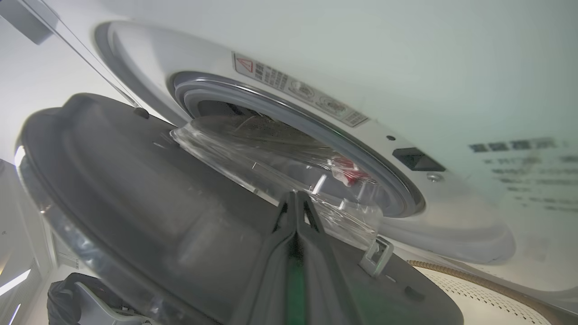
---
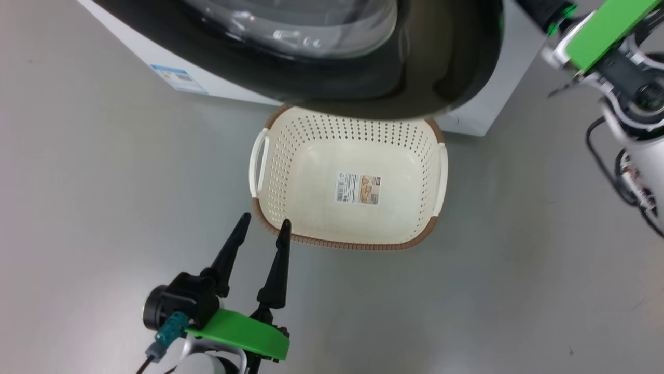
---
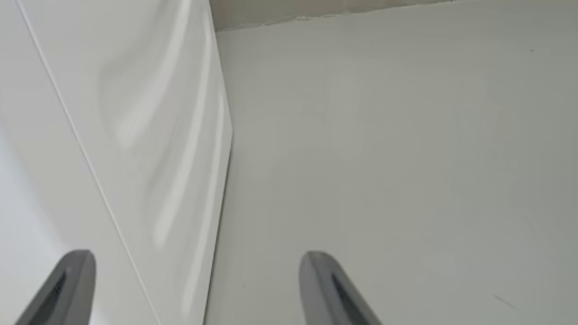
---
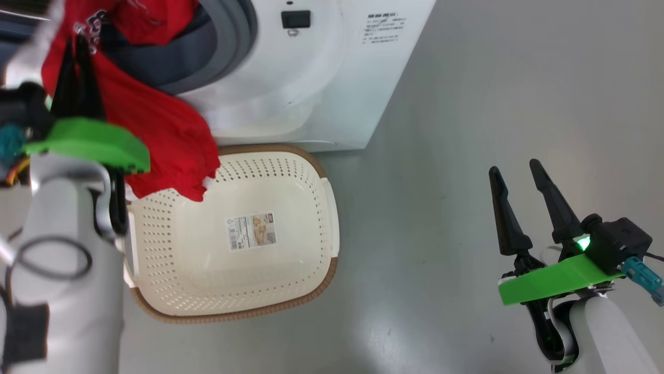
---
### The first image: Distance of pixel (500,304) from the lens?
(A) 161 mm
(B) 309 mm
B

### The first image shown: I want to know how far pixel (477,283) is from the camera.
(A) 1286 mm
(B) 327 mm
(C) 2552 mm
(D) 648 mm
B

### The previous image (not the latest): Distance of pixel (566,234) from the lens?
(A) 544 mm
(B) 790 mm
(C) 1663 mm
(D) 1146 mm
A

